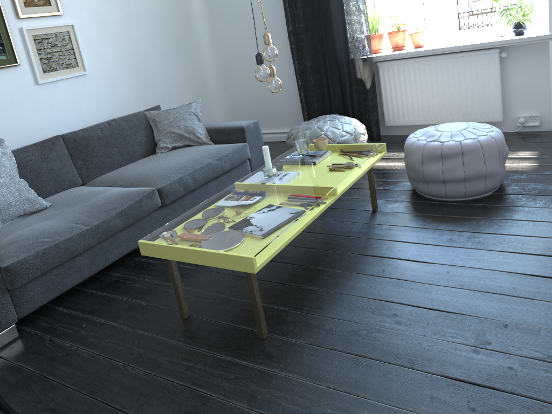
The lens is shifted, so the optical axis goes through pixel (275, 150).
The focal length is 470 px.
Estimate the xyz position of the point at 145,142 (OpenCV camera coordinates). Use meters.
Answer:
(-1.02, -0.06, 3.71)

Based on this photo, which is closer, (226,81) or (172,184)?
(172,184)

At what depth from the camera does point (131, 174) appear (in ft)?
10.5

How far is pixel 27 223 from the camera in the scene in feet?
8.32

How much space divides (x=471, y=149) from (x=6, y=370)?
2.51m

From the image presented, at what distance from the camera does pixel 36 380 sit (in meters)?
1.87

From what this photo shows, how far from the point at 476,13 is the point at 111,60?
3168 mm

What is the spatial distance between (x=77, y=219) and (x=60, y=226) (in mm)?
107

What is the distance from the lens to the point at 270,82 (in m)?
2.27

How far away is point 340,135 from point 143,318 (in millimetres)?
2067

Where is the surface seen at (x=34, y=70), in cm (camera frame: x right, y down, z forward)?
(-174, -57, 343)

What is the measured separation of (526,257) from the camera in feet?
6.88

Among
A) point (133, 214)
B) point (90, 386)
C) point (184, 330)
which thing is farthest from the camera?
point (133, 214)

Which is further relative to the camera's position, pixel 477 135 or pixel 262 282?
pixel 477 135

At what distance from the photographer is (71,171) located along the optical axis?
3215mm

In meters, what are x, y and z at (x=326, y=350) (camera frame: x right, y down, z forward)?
(0.18, 0.73, 1.74)

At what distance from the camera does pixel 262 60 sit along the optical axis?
216 centimetres

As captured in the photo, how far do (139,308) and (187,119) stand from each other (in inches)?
70.7

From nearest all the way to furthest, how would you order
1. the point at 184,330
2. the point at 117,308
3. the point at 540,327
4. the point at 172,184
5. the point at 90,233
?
1. the point at 540,327
2. the point at 184,330
3. the point at 117,308
4. the point at 90,233
5. the point at 172,184

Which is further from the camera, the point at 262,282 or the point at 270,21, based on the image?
the point at 270,21

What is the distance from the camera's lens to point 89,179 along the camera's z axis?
10.8 feet

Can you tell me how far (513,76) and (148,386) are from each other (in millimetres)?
3467

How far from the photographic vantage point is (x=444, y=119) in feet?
13.4
